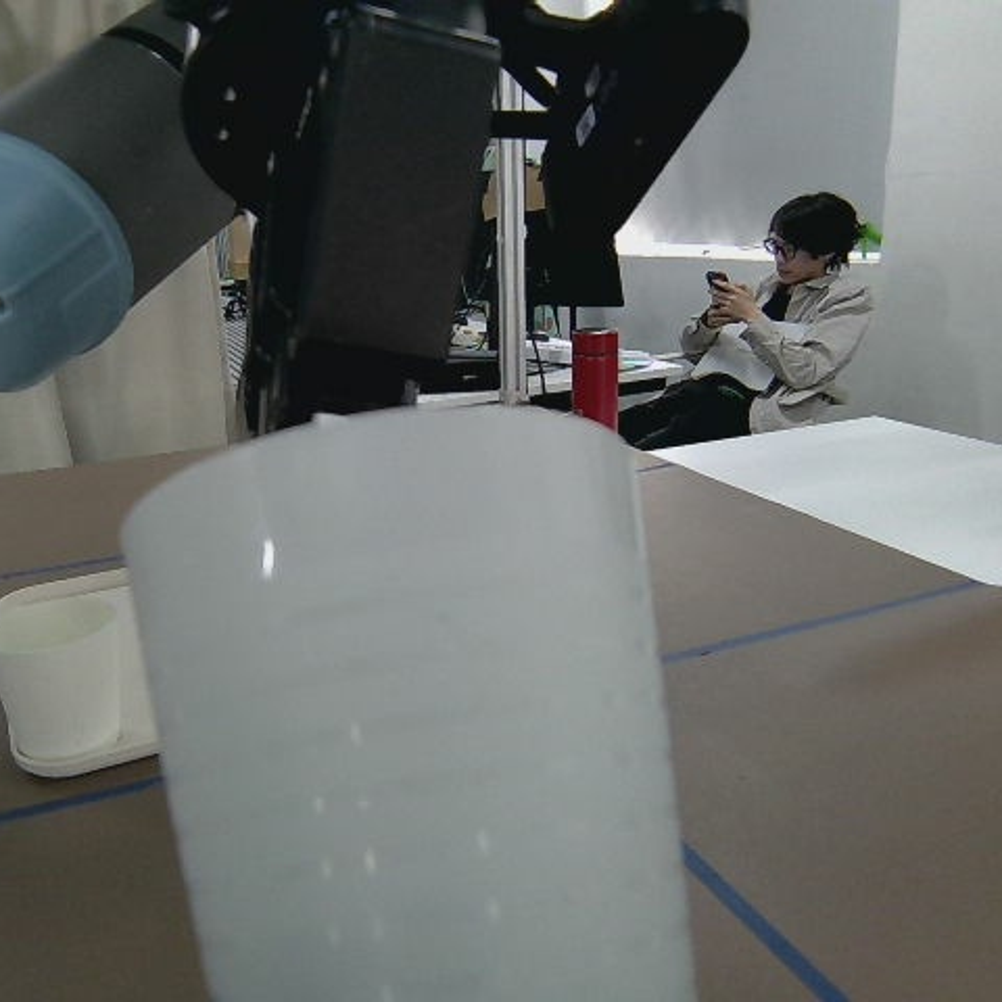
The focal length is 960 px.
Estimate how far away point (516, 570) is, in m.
0.128
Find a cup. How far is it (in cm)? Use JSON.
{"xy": [422, 731], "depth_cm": 13.2}
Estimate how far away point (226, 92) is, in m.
0.277
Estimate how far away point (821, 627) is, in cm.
69.7
